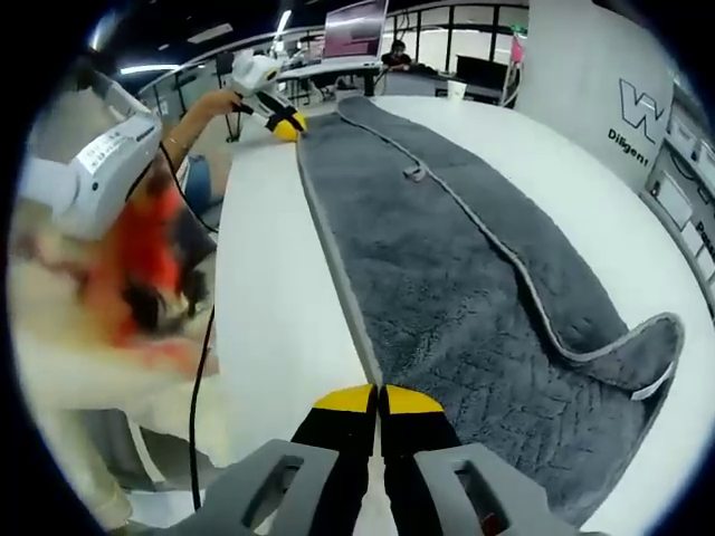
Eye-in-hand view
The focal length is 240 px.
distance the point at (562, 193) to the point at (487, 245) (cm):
24.6
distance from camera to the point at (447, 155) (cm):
28.0
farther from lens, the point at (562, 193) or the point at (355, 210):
point at (562, 193)
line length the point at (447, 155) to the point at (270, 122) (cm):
29.2
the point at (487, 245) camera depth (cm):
17.5
